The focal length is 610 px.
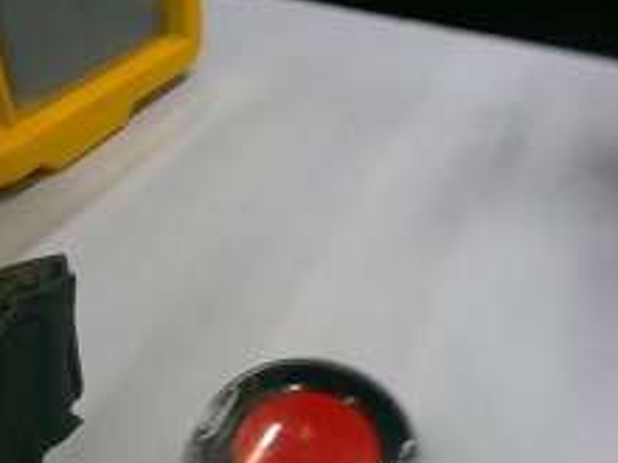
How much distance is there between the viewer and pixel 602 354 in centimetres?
21.0

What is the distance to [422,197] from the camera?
0.279 meters

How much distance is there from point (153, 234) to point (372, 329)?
0.317 ft

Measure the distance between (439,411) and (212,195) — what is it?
138 mm

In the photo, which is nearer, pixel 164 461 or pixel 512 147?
pixel 164 461

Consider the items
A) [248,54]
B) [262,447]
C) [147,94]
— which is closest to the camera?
[262,447]

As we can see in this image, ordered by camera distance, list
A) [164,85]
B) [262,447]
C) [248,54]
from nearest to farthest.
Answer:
[262,447], [164,85], [248,54]

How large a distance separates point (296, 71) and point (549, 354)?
23.9 cm

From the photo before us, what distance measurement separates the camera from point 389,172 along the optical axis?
294 millimetres

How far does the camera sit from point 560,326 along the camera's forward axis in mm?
219

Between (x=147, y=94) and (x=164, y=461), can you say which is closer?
(x=164, y=461)

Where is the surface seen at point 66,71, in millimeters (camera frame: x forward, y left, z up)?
(276, 109, 72)

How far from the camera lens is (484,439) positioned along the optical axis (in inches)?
7.06

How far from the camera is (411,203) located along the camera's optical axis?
0.904ft

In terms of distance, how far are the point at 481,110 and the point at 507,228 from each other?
11.2 cm

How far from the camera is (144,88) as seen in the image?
317mm

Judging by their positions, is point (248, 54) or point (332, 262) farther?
point (248, 54)

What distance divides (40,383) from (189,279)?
15.2cm

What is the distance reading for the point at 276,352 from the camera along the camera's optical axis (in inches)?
7.91

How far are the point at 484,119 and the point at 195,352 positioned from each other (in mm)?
225

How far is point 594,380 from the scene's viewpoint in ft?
0.658

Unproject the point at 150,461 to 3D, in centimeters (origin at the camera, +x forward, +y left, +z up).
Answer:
(16.7, 4.4, -6.4)

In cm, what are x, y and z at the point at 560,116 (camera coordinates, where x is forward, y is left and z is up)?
(35.3, -14.6, 6.7)
